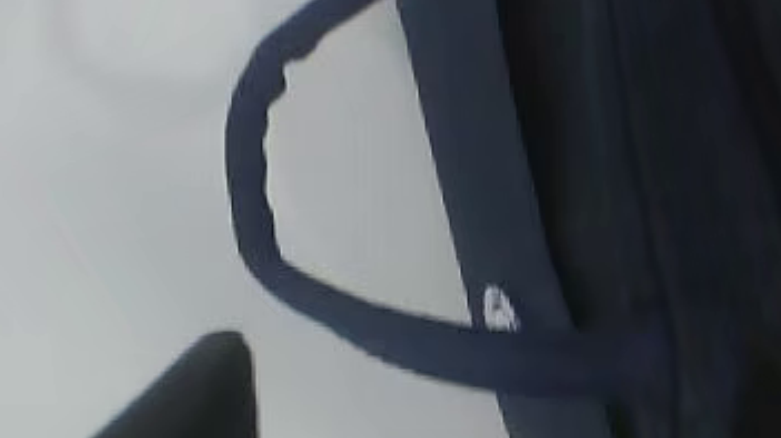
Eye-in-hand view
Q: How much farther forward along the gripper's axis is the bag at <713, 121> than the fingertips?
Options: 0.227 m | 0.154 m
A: 0.154 m
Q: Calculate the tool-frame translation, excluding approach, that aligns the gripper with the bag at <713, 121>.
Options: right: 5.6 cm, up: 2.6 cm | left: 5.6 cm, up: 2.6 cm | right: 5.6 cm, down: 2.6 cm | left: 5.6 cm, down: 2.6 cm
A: right: 5.6 cm, down: 2.6 cm
